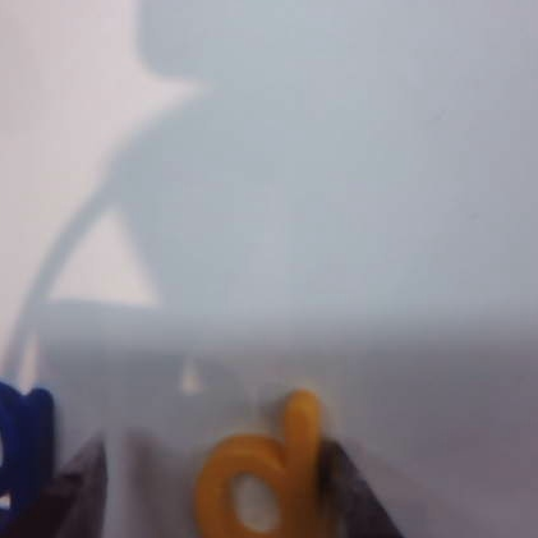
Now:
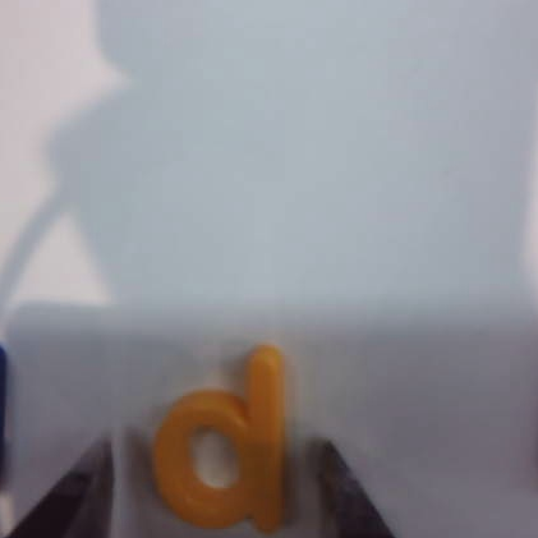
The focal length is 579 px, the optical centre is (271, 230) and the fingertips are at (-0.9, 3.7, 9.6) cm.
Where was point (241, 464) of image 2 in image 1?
[280, 508]
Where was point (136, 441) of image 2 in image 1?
[178, 481]
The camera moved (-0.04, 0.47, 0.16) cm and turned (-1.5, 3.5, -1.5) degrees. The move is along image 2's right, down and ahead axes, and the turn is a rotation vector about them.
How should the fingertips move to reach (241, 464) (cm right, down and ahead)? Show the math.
Match in image 1: (280, 508)
Lens distortion: small
With the camera's turn undone = (280, 508) rotated by (1.5, -3.5, 1.5) degrees = (238, 490)
Shift in y = 490 - 464 = 26 px
Pixels from centre = 490 - 230 = 260 px
Depth = (focal length * move down - pixels from centre * move ahead) / shift = (579 * 0.47 - 260 * 0.16) / 26 = (272.13 - 41.6) / 26 = 230.53 / 26 = 8.9 cm
Right of the camera = (x - centre x) * depth / focal length = (241 - 271) * 8.9 / 579 = -0.5 cm
Down from the camera = (y - centre y) * depth / focal length = (464 - 230) * 8.9 / 579 = 3.6 cm
Offset = (right, down, depth) - fingertips = (-0.5, 3.6, 8.9) - (-0.9, 3.7, 9.6) = (0.4, -0.1, -0.7) cm
Would the fingertips close on that exact spot? yes
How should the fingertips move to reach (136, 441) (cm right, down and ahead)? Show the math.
Match in image 1: (178, 481)
Lens distortion: small
With the camera's turn undone = (178, 481) rotated by (1.5, -3.5, 1.5) degrees = (136, 463)
Shift in y = 463 - 441 = 22 px
Pixels from centre = 463 - 230 = 233 px
Depth = (focal length * move down - pixels from centre * move ahead) / shift = (579 * 0.47 - 233 * 0.16) / 22 = (272.13 - 37.28) / 22 = 234.85 / 22 = 10.7 cm
Right of the camera = (x - centre x) * depth / focal length = (136 - 271) * 10.7 / 579 = -2.5 cm
Down from the camera = (y - centre y) * depth / focal length = (441 - 230) * 10.7 / 579 = 3.9 cm
Offset = (right, down, depth) - fingertips = (-2.5, 3.9, 10.7) - (-0.9, 3.7, 9.6) = (-1.6, 0.2, 1.1) cm
Would the fingertips close on that exact spot? maybe
